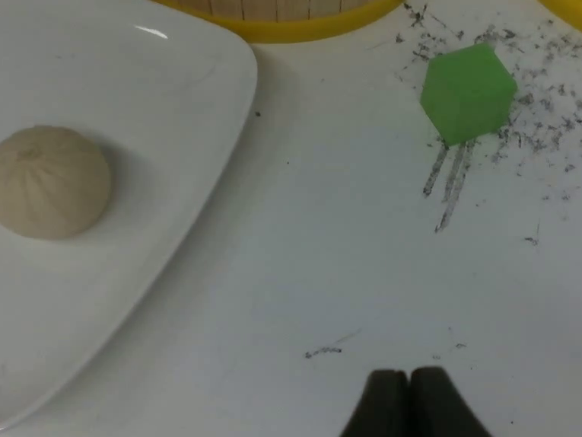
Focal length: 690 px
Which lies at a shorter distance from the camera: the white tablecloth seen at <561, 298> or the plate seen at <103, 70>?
The white tablecloth
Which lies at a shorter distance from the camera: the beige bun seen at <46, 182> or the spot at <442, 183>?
The beige bun seen at <46, 182>
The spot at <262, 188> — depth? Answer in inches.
Approximately 13.7 in
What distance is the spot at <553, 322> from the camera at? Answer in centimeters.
Approximately 30.8 cm
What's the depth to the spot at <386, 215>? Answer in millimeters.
Approximately 339 mm
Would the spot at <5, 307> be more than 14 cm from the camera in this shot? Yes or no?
Yes
